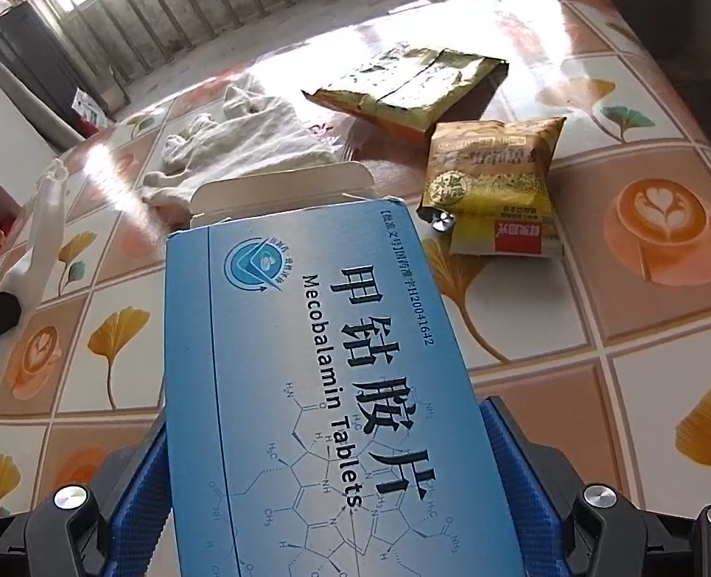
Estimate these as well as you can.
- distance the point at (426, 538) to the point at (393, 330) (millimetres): 48
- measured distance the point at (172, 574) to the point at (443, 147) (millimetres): 229
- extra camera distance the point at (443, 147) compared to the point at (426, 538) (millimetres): 124
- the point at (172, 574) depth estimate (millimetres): 154
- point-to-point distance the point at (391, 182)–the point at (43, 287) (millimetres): 185
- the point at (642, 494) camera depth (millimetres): 117
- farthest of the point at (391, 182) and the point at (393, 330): point at (391, 182)
